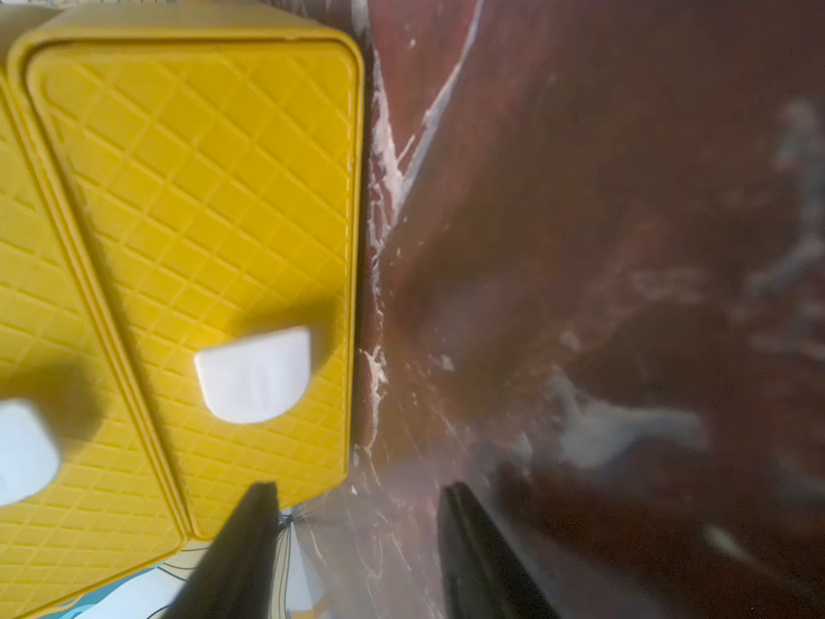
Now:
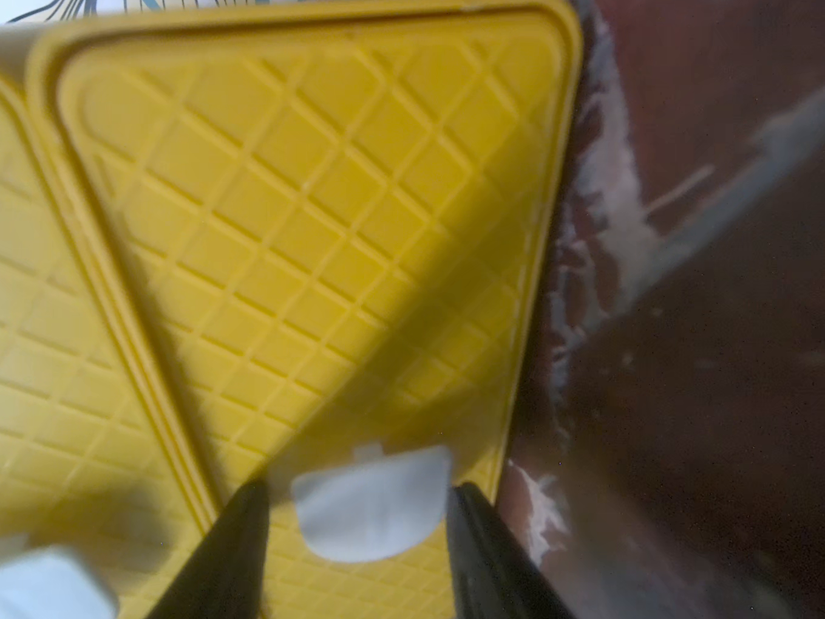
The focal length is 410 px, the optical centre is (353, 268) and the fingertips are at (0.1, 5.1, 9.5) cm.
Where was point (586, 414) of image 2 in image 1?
[389, 297]
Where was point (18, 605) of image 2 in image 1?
out of view
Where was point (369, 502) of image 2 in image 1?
[253, 371]
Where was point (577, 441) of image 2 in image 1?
[387, 318]
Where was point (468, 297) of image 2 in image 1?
[313, 222]
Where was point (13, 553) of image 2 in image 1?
out of view
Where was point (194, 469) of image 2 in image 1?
[121, 351]
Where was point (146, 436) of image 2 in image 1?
[84, 320]
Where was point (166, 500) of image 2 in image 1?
[98, 375]
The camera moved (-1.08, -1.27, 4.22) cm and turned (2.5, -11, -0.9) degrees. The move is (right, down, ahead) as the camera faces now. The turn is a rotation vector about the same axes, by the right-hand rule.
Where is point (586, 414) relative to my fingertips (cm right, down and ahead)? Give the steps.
Same point in image 1: (389, 297)
Lens distortion: small
With the camera's turn undone = (389, 297) rotated by (-2.5, 11, 0.9) degrees = (470, 318)
Disparity in x = 470 - 586 = -116 px
Pixels from centre = 470 - 353 = 117 px
Depth = (focal length * move right - pixels from centre * move ahead) / disparity = (410 * (-1.08) - 117 * 4.22) / (-116) = (-442.8 - 493.74) / (-116) = -936.54 / (-116) = 8.1 cm
Right of the camera ~ 4.6 cm
Down from the camera ~ 2.7 cm
Offset = (right, down, depth) - fingertips = (4.6, 2.7, 8.1) - (0.1, 5.1, 9.5) = (4.5, -2.4, -1.4) cm
Would closing now pinch that exact spot? no
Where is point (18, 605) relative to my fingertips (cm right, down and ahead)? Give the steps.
Same point in image 1: out of view, so can't triangulate
Estimated depth ~ 7.9 cm
Right of the camera ~ -6.5 cm
Down from the camera ~ 6.1 cm
Offset = (right, down, depth) - fingertips = (-6.5, 6.1, 7.9) - (0.1, 5.1, 9.5) = (-6.6, 1.0, -1.6) cm
Would closing now pinch that exact spot? no
